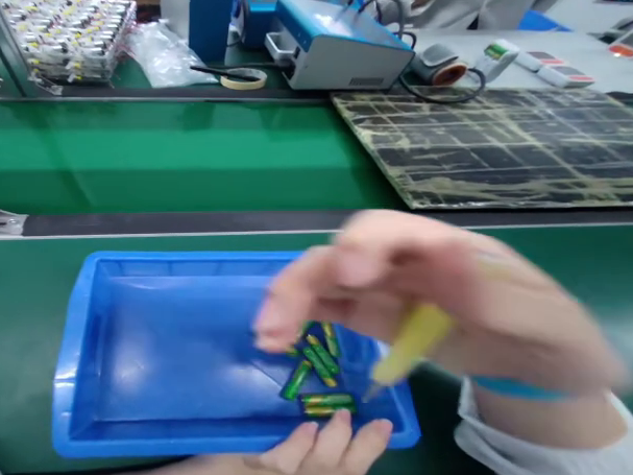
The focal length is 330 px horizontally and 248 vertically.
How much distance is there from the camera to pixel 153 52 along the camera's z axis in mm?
504

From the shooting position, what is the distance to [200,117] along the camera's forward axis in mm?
709

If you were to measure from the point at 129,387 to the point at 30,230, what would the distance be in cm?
25.0

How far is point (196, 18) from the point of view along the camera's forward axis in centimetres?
49.3

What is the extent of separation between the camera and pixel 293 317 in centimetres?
10.7

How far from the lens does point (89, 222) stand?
0.333 m

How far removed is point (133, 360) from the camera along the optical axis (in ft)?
0.911

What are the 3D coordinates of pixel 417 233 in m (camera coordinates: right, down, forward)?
(0.029, -0.002, 0.124)

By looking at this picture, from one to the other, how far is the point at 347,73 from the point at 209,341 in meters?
0.583

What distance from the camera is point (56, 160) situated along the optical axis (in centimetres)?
56.2

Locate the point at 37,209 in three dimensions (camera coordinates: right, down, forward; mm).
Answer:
(-681, -85, 642)

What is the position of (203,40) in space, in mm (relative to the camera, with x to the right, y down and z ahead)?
(-191, -480, 534)

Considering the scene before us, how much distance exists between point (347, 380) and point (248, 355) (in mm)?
90

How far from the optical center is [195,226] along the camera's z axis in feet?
1.240

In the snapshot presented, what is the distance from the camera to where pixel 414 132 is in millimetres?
576
